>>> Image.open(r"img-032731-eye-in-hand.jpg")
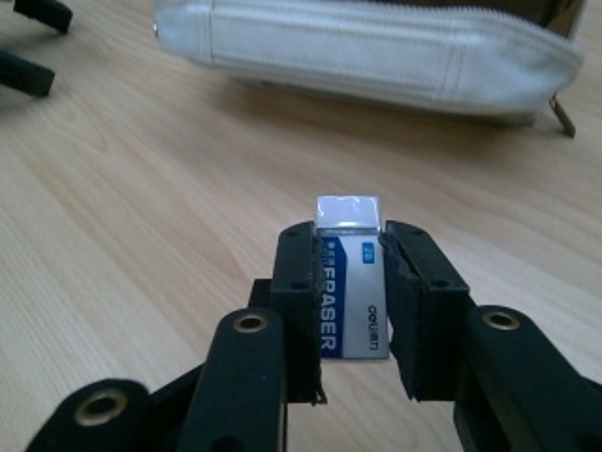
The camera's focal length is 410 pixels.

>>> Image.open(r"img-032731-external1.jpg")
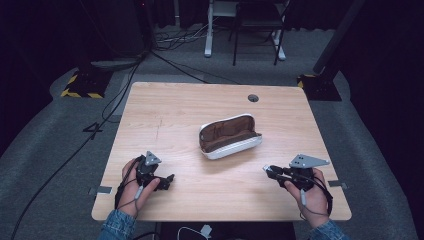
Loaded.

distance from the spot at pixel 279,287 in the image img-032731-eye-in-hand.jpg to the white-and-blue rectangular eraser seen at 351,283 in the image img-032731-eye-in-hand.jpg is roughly 2.5 cm
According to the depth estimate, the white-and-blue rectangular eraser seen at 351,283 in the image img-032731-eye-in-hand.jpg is 9.3 cm from the camera.
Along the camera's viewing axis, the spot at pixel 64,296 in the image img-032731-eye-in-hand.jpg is 21.0 cm out.
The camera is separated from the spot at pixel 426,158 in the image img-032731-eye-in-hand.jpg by 23.4 cm.
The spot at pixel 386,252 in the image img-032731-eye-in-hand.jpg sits 9.3 cm from the camera.
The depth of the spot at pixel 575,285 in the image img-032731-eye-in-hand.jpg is 18.0 cm.
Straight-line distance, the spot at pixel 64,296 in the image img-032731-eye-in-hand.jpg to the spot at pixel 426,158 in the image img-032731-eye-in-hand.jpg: 20.7 cm.
